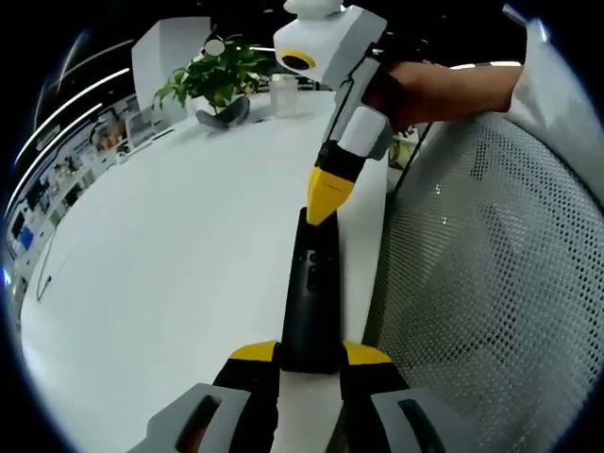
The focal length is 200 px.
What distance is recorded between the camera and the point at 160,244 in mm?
192

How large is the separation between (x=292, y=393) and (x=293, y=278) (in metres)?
0.08

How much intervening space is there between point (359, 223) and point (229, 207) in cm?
15.5

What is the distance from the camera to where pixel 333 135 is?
0.392 feet

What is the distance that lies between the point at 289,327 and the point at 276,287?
4.6 cm

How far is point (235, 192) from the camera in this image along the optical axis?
0.25 metres

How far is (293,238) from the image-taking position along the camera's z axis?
0.19 meters

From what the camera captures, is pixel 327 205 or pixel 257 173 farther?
pixel 257 173

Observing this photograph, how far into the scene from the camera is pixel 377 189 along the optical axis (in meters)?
0.25

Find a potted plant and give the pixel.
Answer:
(212, 80)

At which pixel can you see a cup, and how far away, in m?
[283,94], 0.445 m

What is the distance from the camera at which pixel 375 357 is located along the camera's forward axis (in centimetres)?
8.4

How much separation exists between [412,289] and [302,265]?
9.0 cm

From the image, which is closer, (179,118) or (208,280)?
(208,280)

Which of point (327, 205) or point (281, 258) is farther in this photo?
point (281, 258)

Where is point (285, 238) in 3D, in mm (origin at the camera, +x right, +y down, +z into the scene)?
(-26, -4, 193)

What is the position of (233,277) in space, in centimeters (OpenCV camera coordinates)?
(-6.9, 3.1, 16.4)

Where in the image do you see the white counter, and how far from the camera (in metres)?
(170, 255), 0.181 metres

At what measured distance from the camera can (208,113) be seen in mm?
405

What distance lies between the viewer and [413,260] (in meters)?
0.15
